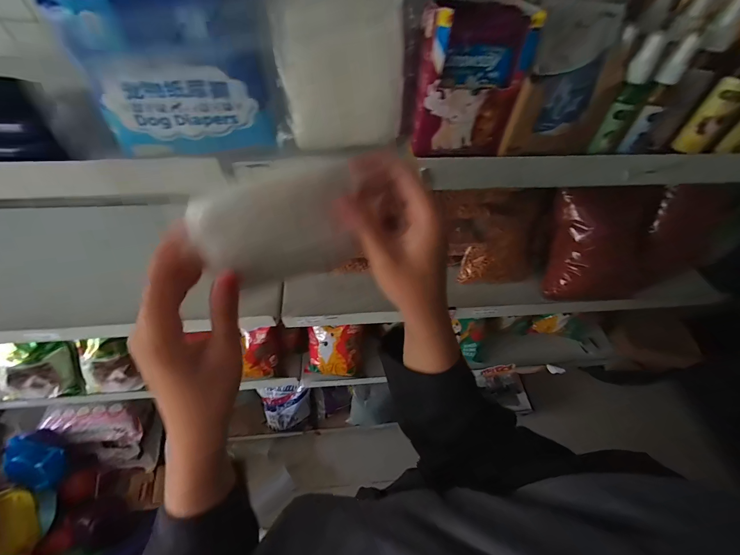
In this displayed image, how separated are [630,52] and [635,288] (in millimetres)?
589

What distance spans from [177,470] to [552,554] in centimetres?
23.8

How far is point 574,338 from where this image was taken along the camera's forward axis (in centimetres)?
84.7

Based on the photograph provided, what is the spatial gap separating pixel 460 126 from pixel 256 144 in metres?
0.210

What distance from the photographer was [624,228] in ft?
1.918

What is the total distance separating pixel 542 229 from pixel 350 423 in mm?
1006

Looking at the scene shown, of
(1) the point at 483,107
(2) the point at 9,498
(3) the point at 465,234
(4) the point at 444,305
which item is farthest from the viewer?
(2) the point at 9,498

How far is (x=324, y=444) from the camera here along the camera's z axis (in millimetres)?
1296

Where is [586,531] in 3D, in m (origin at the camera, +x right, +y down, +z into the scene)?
(0.130, 0.153, 0.188)

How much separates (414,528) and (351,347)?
0.495 meters

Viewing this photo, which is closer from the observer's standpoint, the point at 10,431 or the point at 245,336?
the point at 245,336

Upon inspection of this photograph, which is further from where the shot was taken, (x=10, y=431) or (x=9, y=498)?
(x=10, y=431)

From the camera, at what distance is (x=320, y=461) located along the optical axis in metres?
1.271

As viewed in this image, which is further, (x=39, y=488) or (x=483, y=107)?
(x=39, y=488)

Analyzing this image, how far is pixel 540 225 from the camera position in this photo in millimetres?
570

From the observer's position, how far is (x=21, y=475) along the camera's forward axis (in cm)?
86.1

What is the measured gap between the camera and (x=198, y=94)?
0.278 m

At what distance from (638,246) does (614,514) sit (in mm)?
583

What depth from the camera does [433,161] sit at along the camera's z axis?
32.3 centimetres

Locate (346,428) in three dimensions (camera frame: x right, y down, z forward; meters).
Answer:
(-0.094, 0.602, 1.245)

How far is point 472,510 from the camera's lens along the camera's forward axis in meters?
0.247

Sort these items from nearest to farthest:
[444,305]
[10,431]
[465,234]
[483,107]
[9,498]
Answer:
[444,305] → [483,107] → [465,234] → [9,498] → [10,431]

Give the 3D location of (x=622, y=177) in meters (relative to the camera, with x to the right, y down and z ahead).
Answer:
(0.297, -0.118, 0.366)
